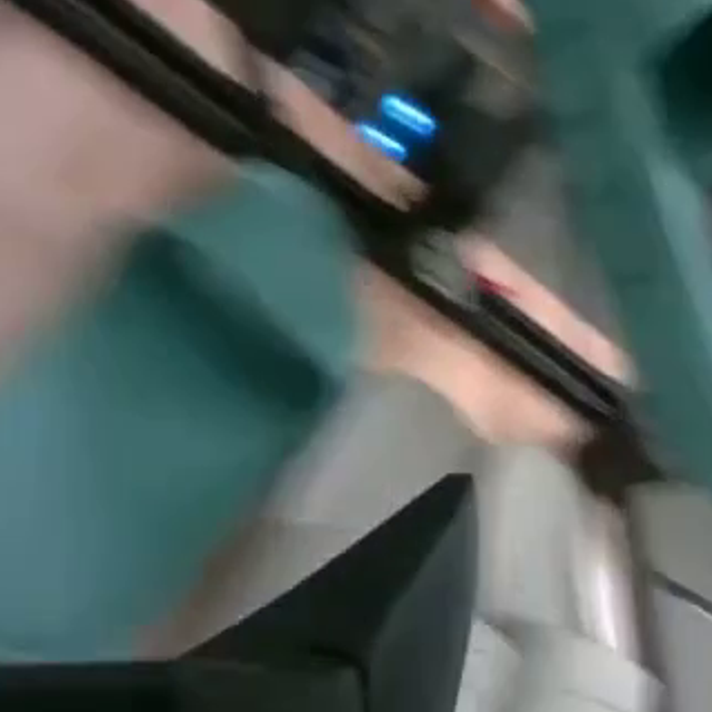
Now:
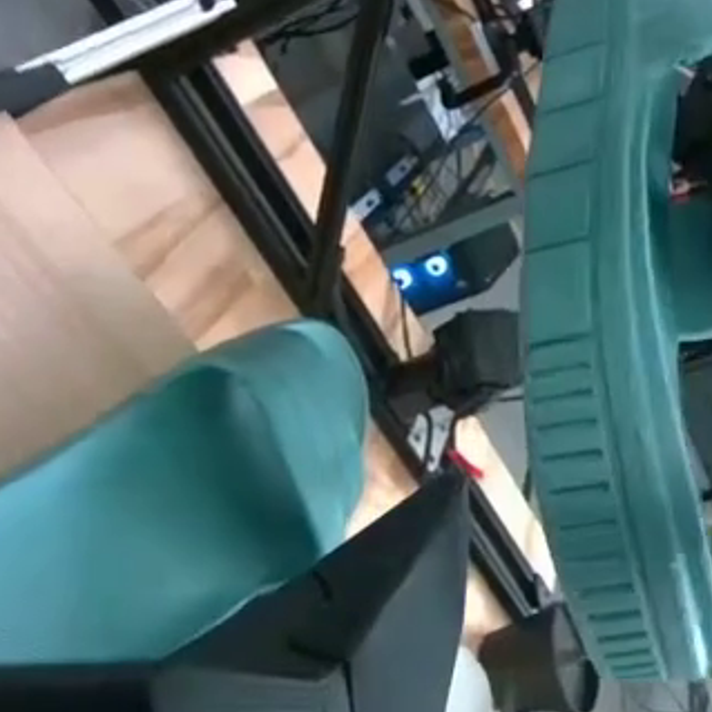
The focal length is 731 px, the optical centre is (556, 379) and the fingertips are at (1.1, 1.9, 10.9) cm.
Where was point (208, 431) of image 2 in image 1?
[180, 303]
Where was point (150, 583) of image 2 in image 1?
[168, 462]
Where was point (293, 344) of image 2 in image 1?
[251, 198]
